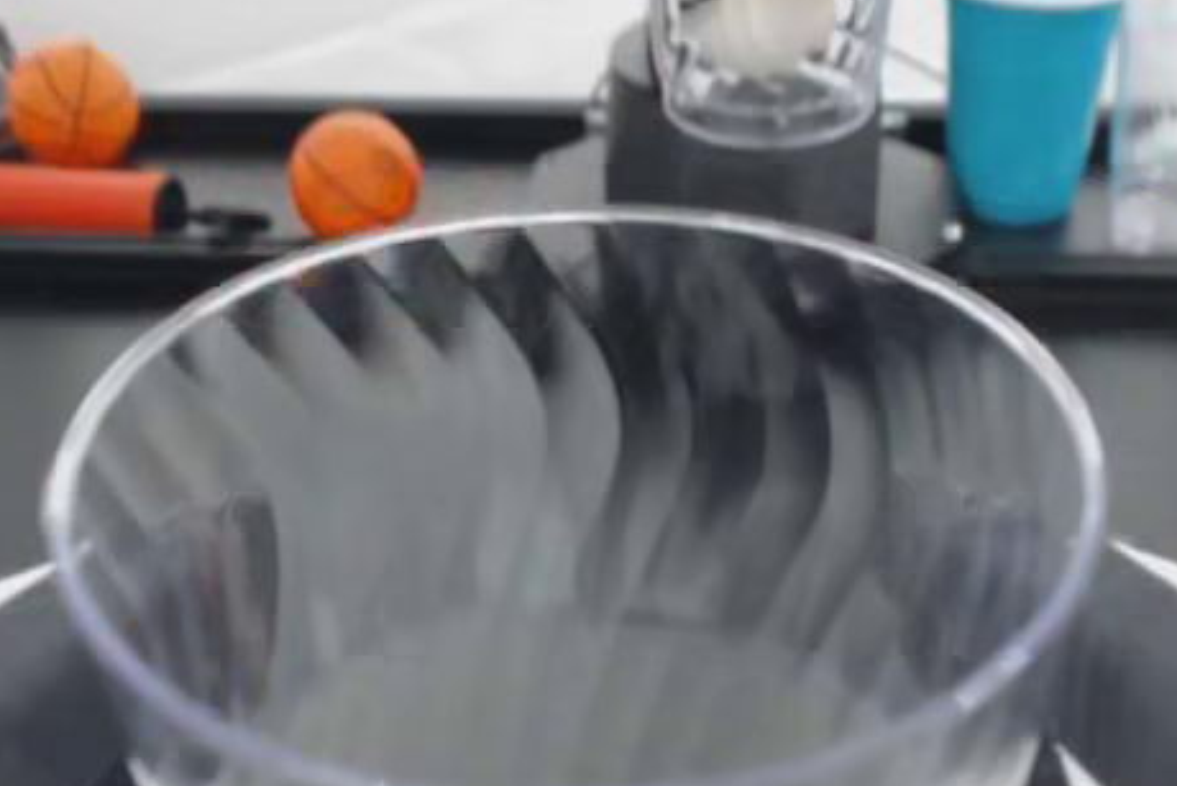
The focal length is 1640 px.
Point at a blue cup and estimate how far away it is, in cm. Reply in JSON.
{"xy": [1034, 8], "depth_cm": 72.5}
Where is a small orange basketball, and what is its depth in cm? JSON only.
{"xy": [72, 103], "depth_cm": 83.7}
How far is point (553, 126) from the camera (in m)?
0.876
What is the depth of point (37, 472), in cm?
63.2
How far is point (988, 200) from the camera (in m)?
0.795
